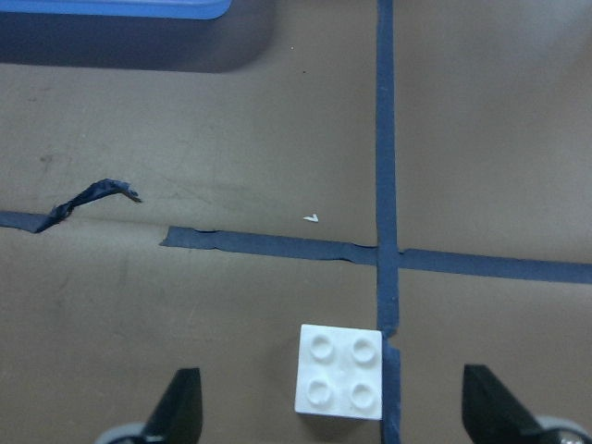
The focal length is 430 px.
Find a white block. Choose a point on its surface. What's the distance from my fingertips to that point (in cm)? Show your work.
Where the fingertips would meet: at (329, 376), depth ≈ 16.0 cm
White block: at (339, 360), depth ≈ 16.4 cm
Ahead = object depth - fingertip depth = 16.4 - 16.0 = 0.4 cm
Right of the fingertips ≈ 0.4 cm
Down from the fingertips ≈ -0.5 cm
Straight-line distance = √(ahead² + right² + down²) = √(0.4² + 0.4² + (-0.5)²) = 0.8 cm
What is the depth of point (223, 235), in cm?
20.4
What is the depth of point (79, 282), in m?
0.19
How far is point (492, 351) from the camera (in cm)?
18.7
